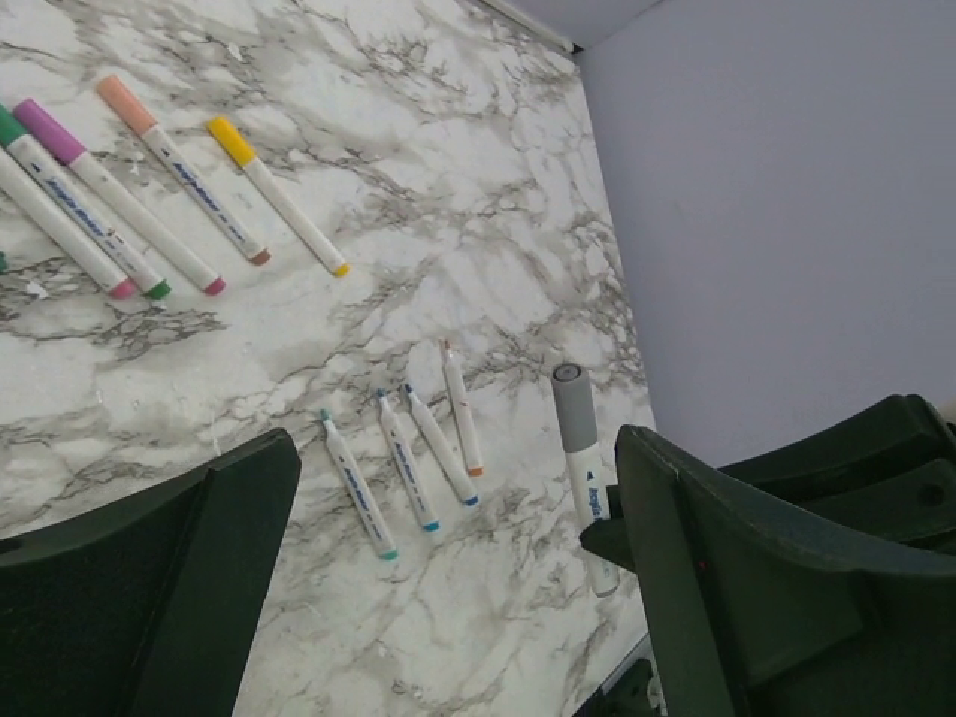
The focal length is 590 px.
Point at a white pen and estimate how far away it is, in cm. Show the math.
Position in the image: (423, 417)
Edges: (405, 384), (473, 504)
Apparent size = √((473 − 405)² + (504 − 384)²) = 138 px
Physical size ≈ 11.1 cm
Depth = focal length × physical size ÷ apparent size = 590 × 11.1 ÷ 138 = 47.5 cm
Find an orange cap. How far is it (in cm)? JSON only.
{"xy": [111, 88], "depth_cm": 30.8}
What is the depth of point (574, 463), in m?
0.202
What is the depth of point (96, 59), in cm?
31.3
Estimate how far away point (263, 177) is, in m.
0.369
